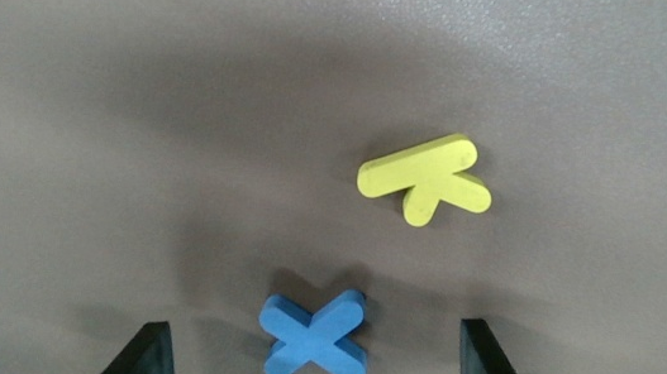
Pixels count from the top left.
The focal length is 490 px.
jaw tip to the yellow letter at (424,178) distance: 6.9 centimeters.
